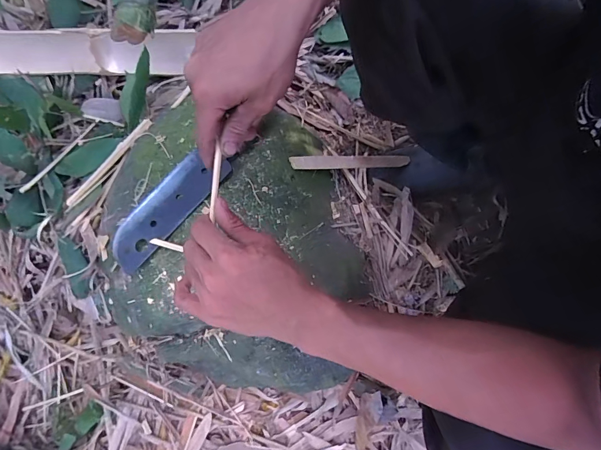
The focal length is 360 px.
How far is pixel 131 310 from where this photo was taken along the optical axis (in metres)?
0.528

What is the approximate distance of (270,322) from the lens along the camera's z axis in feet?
1.029

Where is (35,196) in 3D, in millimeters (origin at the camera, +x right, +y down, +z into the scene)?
(-496, -54, 673)

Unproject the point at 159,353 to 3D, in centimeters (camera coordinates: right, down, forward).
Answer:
(-25.0, 22.8, 63.8)

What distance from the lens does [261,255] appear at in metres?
0.306

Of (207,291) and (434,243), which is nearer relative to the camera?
(207,291)

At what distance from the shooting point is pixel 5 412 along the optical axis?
879mm

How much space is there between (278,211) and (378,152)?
27.3cm

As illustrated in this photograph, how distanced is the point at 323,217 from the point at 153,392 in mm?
523

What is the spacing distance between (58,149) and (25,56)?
0.922 feet

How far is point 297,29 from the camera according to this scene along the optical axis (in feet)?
0.892

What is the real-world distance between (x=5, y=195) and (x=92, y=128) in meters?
0.268

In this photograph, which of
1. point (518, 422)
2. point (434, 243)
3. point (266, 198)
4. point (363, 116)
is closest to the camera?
point (518, 422)

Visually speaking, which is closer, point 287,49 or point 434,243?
point 287,49

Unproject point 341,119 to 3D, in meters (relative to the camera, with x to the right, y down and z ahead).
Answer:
(0.082, -0.212, 0.720)

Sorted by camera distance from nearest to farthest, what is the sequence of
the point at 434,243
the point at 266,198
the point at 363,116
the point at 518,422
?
the point at 518,422
the point at 266,198
the point at 434,243
the point at 363,116

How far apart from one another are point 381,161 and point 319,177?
118 mm

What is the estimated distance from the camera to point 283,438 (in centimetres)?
73.5

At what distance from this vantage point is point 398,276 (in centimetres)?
64.2

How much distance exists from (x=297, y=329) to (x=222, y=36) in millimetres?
242

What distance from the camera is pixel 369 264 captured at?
0.630m

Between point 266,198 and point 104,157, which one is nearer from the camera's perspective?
point 266,198

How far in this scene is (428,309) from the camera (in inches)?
25.48
